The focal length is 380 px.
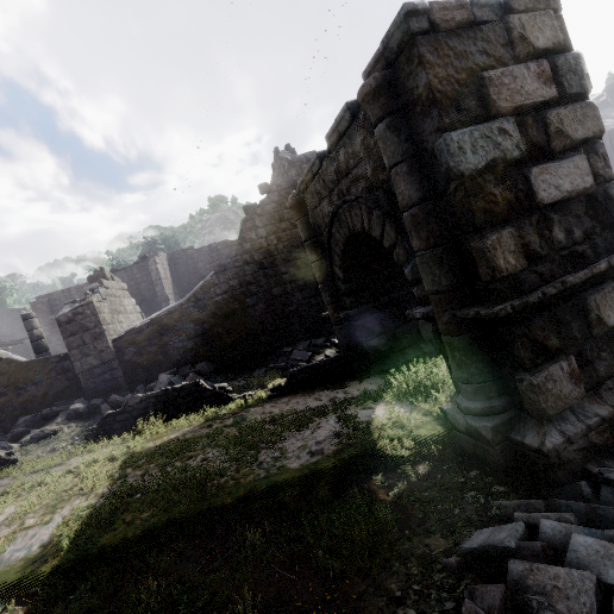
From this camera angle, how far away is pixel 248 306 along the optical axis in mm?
15385

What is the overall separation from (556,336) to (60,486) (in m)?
8.35

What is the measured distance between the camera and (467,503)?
4757 mm

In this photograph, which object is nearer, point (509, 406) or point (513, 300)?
point (513, 300)

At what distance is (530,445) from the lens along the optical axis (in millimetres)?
4649

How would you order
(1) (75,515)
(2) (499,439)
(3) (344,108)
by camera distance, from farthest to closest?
(3) (344,108), (1) (75,515), (2) (499,439)

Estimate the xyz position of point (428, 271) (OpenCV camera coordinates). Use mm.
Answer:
(1745, -508, 5283)

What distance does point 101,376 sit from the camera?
14.4 meters

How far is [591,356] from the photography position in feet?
16.0

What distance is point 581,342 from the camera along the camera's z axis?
4.83m

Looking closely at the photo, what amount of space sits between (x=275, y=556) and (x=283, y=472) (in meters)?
1.28

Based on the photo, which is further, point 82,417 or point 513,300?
point 82,417

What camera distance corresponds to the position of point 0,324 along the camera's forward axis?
126 ft

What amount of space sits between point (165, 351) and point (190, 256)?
20.6 metres

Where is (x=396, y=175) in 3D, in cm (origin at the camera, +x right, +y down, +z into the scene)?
(128, -187, 524)

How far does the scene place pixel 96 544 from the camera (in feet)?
16.8

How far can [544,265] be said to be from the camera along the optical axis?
473 cm

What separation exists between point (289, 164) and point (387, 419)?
1153cm

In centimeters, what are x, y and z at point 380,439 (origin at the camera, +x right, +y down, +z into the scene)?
(121, 214, 621)

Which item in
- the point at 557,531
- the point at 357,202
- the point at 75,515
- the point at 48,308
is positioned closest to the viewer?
the point at 557,531

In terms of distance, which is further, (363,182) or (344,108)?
(363,182)

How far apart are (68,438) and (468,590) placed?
11711 millimetres

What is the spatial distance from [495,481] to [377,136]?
4994 millimetres
